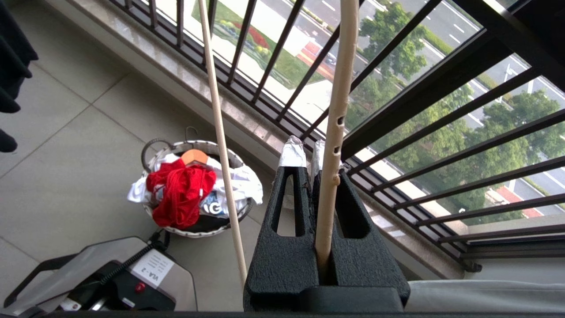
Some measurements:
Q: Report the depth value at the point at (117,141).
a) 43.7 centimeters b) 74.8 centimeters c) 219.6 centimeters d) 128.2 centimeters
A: d)
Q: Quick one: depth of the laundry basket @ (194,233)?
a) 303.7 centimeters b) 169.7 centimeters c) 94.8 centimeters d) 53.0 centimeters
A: c)
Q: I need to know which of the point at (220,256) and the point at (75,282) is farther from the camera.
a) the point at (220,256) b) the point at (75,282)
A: a)
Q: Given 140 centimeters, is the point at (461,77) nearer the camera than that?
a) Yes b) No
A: a)
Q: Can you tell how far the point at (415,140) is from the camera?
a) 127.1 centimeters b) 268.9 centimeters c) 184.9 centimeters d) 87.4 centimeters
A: d)
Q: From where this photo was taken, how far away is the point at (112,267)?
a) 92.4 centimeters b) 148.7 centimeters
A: a)
